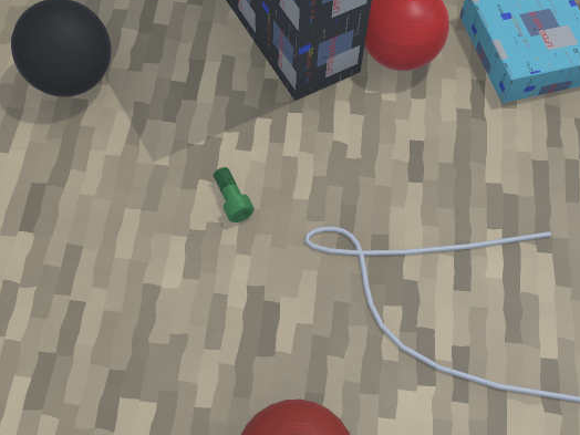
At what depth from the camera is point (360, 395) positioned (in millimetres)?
496

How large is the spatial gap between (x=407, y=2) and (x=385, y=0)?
0.052 ft

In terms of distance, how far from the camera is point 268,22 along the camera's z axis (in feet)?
1.898

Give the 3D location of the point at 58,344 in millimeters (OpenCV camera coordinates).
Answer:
(-143, 78, 507)

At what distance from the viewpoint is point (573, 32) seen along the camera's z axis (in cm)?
60.1

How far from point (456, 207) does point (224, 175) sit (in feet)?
0.526

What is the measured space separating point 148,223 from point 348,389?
0.172 m

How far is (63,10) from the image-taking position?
1.803 ft

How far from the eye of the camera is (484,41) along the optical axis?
609mm

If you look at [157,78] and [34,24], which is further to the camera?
[157,78]

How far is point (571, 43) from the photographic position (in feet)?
1.955

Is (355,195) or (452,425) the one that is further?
(355,195)

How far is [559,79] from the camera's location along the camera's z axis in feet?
1.956

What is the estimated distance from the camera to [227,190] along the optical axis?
1.791 feet

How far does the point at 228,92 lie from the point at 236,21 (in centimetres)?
6.8

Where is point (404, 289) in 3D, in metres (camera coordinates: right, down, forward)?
(0.074, 0.047, 0.531)

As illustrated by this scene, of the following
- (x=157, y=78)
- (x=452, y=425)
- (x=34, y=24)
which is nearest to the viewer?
(x=452, y=425)
